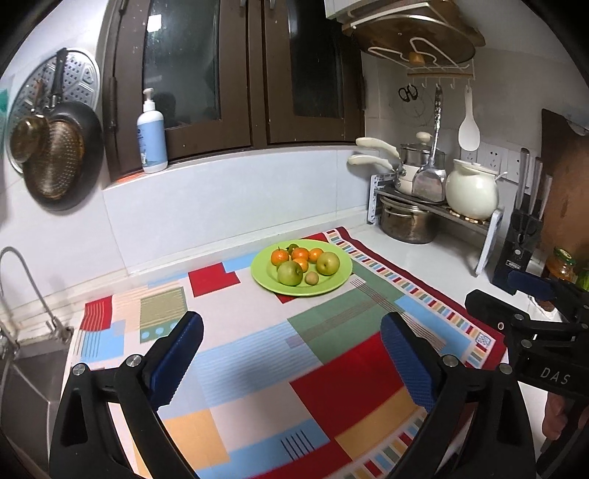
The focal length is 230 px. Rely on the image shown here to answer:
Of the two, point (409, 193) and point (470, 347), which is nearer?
point (470, 347)

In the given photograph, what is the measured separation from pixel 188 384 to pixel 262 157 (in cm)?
47.5

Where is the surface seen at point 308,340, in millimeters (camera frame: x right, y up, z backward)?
(25, -141, -333)

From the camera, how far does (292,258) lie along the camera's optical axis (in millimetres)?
515

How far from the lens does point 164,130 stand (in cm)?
37.6

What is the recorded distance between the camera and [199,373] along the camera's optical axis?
0.275m

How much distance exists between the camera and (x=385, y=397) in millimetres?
232

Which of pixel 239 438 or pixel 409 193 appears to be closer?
pixel 239 438

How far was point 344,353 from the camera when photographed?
30.5 centimetres

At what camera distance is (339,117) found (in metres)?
0.617

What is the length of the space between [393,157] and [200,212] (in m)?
0.561

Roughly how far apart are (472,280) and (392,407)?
1.304 feet

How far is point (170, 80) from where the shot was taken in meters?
0.362

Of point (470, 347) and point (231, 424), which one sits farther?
point (470, 347)

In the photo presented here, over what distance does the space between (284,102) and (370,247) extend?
0.459 m

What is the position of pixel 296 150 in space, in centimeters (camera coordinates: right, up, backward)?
(1.2, 24.9, -53.1)

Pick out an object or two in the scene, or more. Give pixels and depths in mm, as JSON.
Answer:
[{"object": "patchwork mat", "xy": [257, 368], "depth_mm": 288}]

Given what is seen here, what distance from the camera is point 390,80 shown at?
1.736 feet
